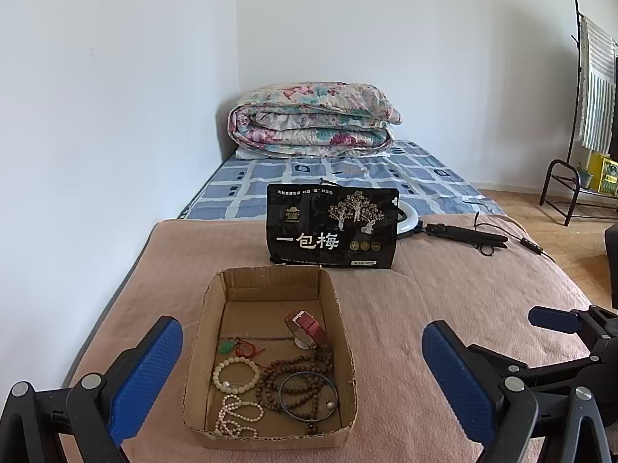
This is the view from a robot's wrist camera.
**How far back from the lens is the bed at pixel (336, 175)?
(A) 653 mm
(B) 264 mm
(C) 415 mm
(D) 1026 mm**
D

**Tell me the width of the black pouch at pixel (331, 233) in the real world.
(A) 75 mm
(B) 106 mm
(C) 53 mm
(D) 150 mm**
D

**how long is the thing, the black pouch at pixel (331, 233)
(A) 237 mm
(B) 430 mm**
A

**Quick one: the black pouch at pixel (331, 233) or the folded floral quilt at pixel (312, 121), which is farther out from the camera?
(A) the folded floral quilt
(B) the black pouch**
A

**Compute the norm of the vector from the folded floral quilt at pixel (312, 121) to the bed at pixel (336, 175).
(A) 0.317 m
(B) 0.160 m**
A

